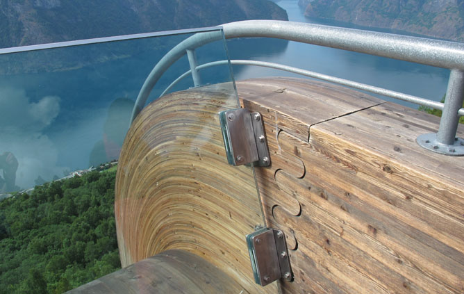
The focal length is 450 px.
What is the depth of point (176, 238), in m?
0.930
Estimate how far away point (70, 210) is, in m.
0.683
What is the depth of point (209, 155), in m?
0.768
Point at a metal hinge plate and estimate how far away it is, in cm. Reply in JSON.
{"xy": [244, 137], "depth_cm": 72.4}
